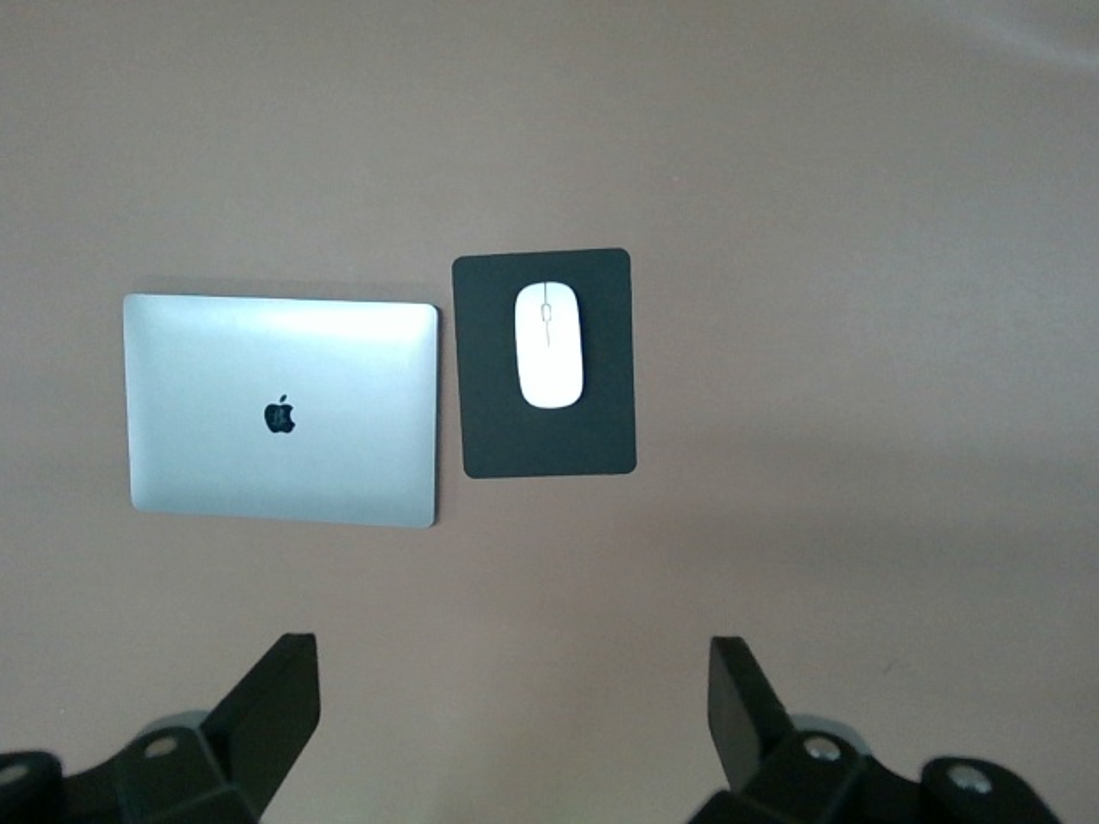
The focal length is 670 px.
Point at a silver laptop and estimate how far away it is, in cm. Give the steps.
Position in the image: (272, 407)
Edges: (127, 405), (434, 416)
Size in the image = sqrt((434 - 127)^2 + (416 - 405)^2) = 307 px
Actual size ≈ 30.3 cm
Depth = focal length * actual size / size in the image = 670 * 30.3 / 307 = 66.1 cm
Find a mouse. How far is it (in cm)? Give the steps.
Position in the image: (546, 313)
Edges: (544, 281), (552, 406)
Size in the image = sqrt((552 - 544)^2 + (406 - 281)^2) = 125 px
Actual size ≈ 11.2 cm
Depth = focal length * actual size / size in the image = 670 * 11.2 / 125 = 60.0 cm
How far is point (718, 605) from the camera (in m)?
0.64
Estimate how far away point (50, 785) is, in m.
0.10
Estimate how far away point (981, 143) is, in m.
0.58
